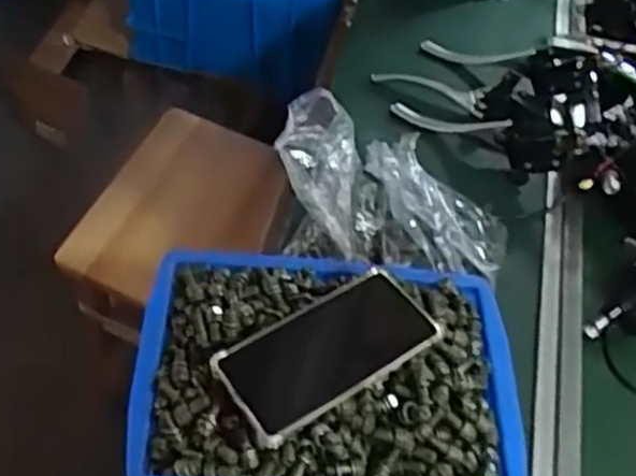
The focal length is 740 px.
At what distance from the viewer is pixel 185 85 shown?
1516 mm

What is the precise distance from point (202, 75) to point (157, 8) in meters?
0.275

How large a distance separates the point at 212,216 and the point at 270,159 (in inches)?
4.66

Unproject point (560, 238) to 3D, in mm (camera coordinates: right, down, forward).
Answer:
(256, -2, 817)

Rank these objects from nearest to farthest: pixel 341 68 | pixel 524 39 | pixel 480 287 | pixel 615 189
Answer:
pixel 480 287 < pixel 615 189 < pixel 341 68 < pixel 524 39

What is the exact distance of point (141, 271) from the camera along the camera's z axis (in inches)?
39.55

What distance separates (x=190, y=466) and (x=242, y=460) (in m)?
0.038

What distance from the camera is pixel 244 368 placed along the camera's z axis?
55.1cm

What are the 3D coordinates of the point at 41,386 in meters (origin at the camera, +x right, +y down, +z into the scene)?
(-0.611, 0.326, 1.629)

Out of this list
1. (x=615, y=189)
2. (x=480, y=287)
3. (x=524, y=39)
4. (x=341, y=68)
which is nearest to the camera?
(x=480, y=287)

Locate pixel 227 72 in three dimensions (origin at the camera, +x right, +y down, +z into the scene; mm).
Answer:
(-177, -322, 1416)

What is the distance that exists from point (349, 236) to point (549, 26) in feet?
1.760

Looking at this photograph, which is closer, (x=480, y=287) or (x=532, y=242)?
(x=480, y=287)

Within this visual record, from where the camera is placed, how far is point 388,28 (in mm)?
1026

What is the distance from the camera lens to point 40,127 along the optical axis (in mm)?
1778

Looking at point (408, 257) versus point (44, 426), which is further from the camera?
point (44, 426)

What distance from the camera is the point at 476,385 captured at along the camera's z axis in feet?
2.017

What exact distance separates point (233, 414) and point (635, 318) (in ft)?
1.399

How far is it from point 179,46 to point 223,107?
0.341m

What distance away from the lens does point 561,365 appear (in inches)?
29.20

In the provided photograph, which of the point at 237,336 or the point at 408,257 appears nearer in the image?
the point at 237,336

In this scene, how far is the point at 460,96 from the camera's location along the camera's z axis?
91.6 centimetres

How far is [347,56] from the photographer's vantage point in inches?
38.14
